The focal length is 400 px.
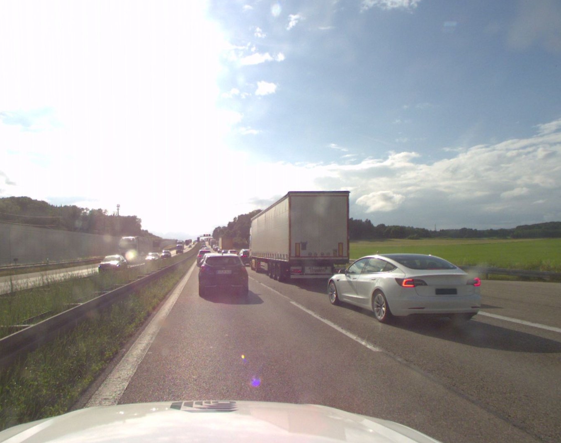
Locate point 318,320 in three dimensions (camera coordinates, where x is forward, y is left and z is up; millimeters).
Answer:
(8838, -736, -2112)

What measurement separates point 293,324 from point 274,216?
42.3ft

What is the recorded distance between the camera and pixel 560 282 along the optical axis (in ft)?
65.5

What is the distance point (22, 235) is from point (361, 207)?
161ft

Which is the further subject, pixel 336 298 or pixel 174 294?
pixel 174 294

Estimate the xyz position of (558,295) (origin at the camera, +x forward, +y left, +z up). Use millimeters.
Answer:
(14641, -8473, -2362)

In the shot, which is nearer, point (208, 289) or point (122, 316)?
point (122, 316)

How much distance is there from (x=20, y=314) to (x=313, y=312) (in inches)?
272

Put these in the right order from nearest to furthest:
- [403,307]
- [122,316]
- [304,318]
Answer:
[122,316], [403,307], [304,318]

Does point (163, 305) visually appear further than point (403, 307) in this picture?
Yes

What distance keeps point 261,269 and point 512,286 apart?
46.6 ft

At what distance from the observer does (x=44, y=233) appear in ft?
185

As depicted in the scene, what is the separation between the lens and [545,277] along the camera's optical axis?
21.8 metres

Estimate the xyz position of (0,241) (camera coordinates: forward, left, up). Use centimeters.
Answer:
(4288, 3375, -225)

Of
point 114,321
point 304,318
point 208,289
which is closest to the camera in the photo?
point 114,321

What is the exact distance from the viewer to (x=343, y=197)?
18050 mm

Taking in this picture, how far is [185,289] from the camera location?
52.6 ft

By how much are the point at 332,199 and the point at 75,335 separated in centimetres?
1403

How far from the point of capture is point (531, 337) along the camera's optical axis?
7.58 meters

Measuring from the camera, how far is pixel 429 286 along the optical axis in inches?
332

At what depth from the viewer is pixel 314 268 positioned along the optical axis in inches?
707

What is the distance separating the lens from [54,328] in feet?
15.7

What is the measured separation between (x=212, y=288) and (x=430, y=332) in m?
7.96
